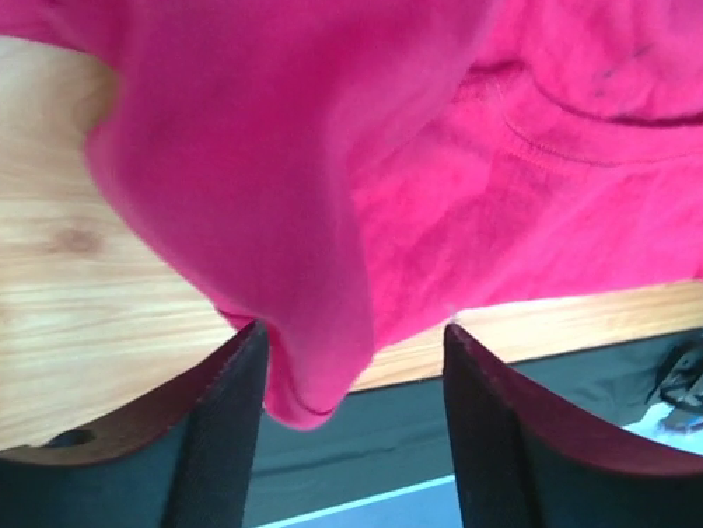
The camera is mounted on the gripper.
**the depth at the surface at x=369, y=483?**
About 38.1 cm.

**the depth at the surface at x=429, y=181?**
About 21.3 cm.

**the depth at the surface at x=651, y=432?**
About 52.2 cm.

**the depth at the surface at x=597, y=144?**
About 24.4 cm.

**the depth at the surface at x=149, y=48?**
About 12.5 cm.

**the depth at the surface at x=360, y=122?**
About 13.9 cm.

